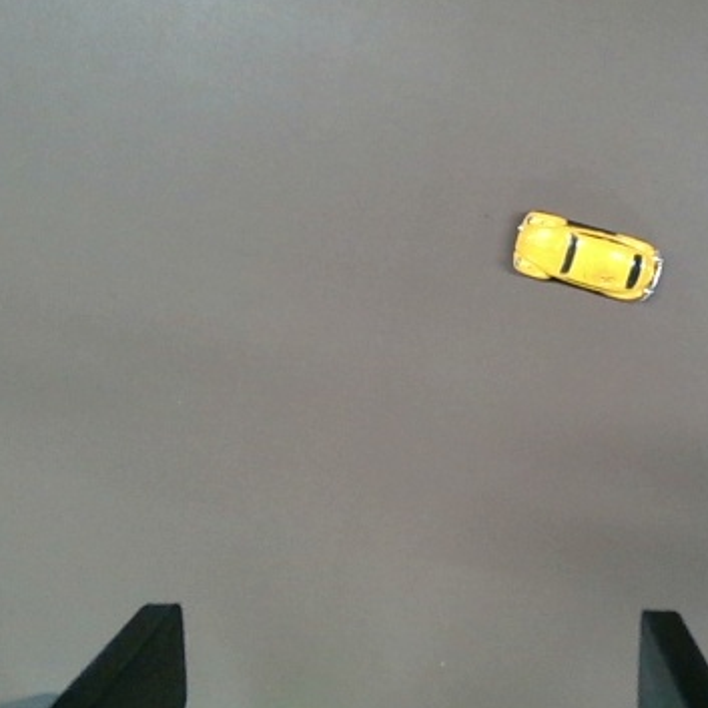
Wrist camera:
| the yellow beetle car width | 43 mm |
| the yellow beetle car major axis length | 110 mm |
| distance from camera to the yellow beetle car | 566 mm |
